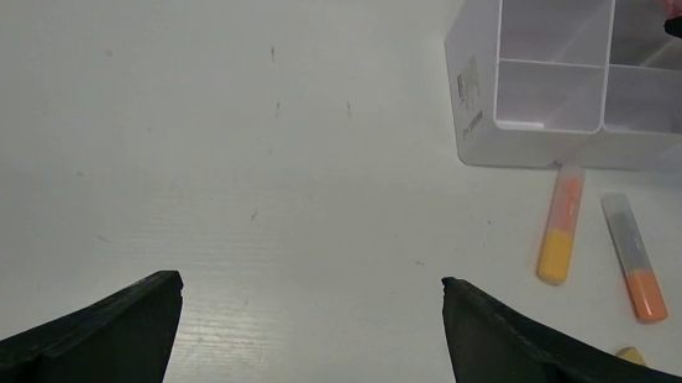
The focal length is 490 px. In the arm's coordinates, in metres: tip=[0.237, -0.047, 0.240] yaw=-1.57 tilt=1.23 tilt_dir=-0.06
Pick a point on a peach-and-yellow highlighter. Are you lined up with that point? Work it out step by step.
Peach-and-yellow highlighter: pixel (560, 230)
Spot straight below the gripper: (267, 353)
Gap right in the image ≈ 0.245 m
Gap up in the image ≈ 0.108 m
Image right, in the arm's axes = (cos(yaw), sin(yaw)) = (cos(-1.57), sin(-1.57)) = (0.001, -1.000)
Image up, in the arm's axes = (-sin(yaw), cos(yaw)) = (1.000, 0.001)
Move = gap right · image right + gap up · image up = 0.245 · (0.001, -1.000) + 0.108 · (1.000, 0.001) = (0.108, -0.245) m
Target = tip + move = (0.237, -0.047) + (0.108, -0.245) = (0.345, -0.292) m
Length of the move = √(0.108² + (-0.245)²) = 0.268 m
Lined up (within 0.02 m)? 0.268 ≥ 0.02, so no
